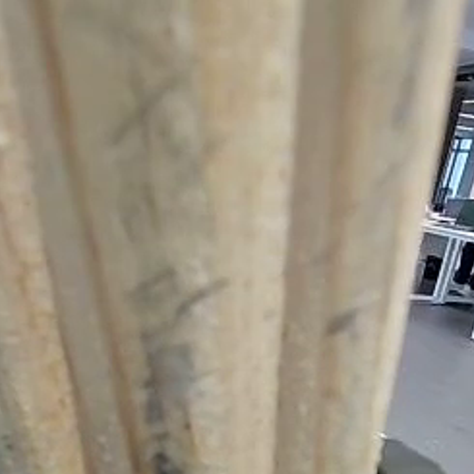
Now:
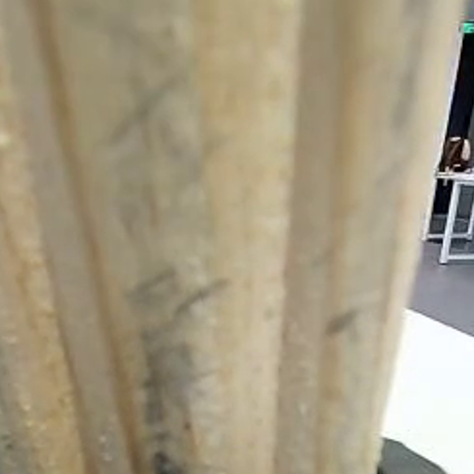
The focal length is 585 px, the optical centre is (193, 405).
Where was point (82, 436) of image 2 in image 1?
moved
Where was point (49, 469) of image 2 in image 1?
moved
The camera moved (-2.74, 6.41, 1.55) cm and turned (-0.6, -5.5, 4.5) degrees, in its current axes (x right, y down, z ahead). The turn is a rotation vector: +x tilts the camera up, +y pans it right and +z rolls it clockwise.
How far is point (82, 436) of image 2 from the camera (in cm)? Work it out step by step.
Match in image 1: it moved, so can't triangulate
Depth by eye ≈ 6.2 cm
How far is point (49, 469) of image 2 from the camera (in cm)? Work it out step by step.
Match in image 1: it moved, so can't triangulate
Depth by eye ≈ 6.3 cm
